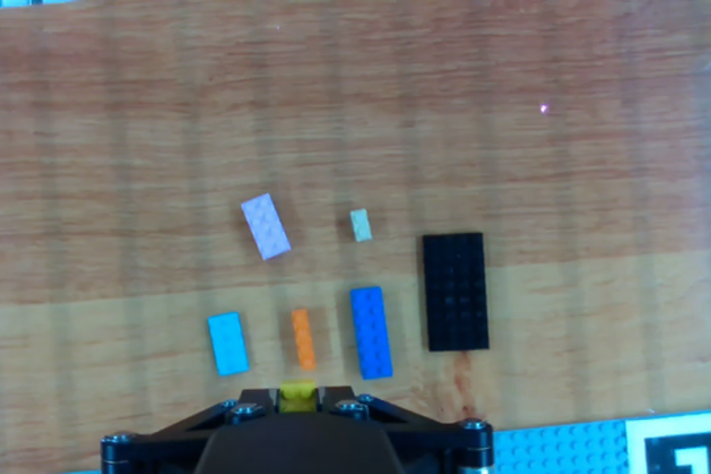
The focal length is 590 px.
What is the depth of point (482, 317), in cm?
32.1
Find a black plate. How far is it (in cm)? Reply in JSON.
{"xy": [453, 290], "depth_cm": 32.2}
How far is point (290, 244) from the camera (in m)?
0.33
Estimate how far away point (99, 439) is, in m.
0.33
